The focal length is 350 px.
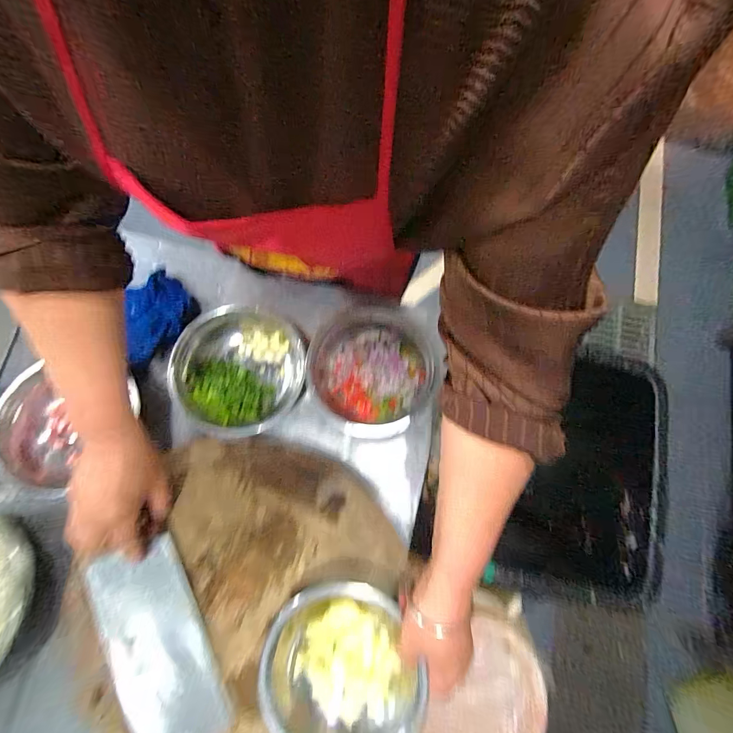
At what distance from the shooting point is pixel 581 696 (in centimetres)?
104.4

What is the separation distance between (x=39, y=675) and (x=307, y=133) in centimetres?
66.2

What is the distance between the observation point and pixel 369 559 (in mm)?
409

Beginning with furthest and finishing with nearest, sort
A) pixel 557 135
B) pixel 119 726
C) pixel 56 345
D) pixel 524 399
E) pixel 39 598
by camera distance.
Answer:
pixel 39 598, pixel 119 726, pixel 56 345, pixel 524 399, pixel 557 135

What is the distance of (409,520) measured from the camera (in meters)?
0.479

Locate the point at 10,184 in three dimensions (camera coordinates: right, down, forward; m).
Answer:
(-0.259, -0.132, 0.258)

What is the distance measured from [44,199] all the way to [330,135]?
0.786ft

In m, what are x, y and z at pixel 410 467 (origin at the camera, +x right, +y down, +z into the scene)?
(0.064, 0.148, 0.502)

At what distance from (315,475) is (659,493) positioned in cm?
61.7

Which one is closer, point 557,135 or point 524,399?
point 557,135

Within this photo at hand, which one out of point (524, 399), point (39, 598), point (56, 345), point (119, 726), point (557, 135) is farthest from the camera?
point (39, 598)

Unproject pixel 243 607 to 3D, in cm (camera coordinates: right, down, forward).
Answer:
(-14.7, 28.8, 40.8)

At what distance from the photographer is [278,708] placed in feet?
1.113

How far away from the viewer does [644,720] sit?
3.407ft

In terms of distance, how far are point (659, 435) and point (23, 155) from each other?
2.991ft

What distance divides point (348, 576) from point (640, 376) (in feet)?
2.163

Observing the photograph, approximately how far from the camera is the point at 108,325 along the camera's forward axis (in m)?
0.334

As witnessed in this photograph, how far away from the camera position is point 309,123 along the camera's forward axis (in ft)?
0.674

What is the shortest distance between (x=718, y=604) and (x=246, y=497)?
1538 mm

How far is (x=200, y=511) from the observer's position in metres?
0.431

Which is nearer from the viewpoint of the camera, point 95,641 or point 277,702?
point 277,702

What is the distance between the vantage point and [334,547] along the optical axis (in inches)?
16.53

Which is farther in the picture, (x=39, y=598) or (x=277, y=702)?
(x=39, y=598)
